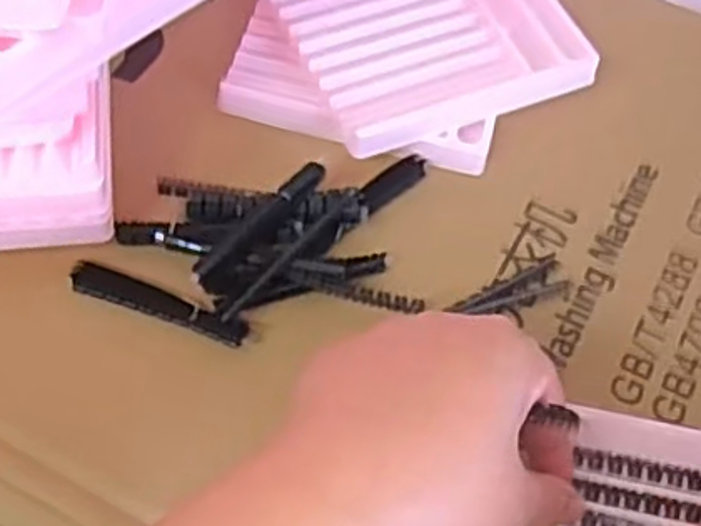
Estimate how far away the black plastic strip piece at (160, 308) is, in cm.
41.7
